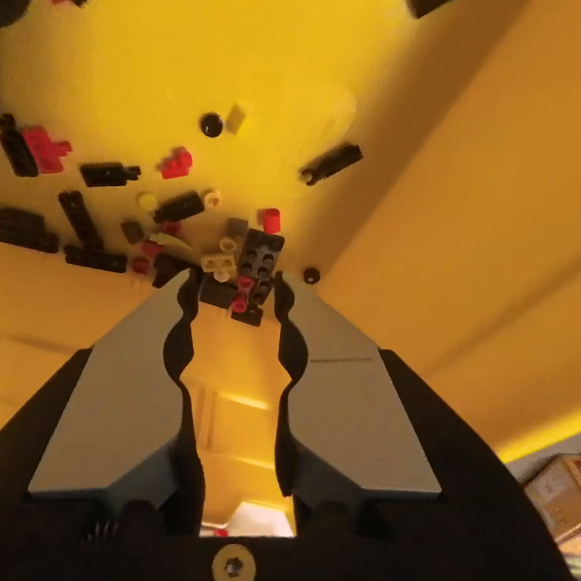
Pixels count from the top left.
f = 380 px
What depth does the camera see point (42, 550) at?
Approximately 4.8 centimeters
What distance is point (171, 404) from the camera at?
Approximately 7.5 centimeters
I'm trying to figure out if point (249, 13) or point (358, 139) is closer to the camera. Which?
Point (249, 13)
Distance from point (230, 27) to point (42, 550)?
Approximately 13.6 centimeters
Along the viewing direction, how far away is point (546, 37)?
Approximately 11.1 centimeters
